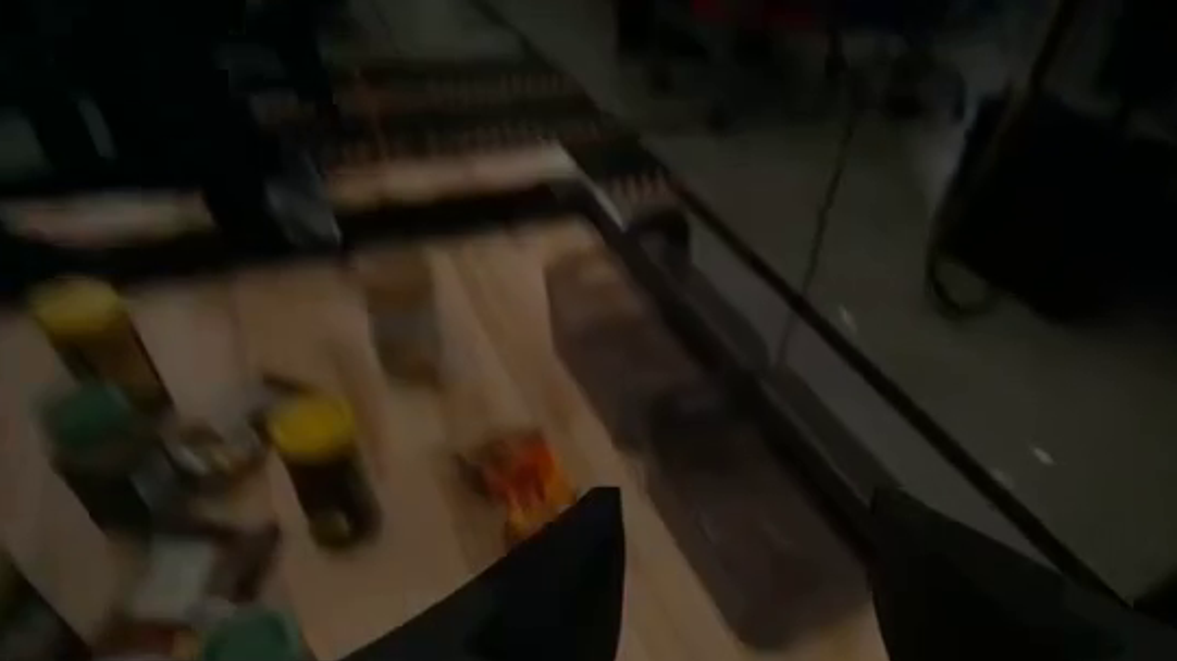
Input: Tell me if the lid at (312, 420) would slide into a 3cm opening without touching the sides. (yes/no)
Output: No.
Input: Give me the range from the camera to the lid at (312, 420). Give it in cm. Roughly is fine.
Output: ~44cm.
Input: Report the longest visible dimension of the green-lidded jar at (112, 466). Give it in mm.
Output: ~103mm.
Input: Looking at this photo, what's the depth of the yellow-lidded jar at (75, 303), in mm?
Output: ~483mm.
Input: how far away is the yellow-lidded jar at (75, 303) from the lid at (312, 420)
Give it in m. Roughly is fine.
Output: ~0.21m.
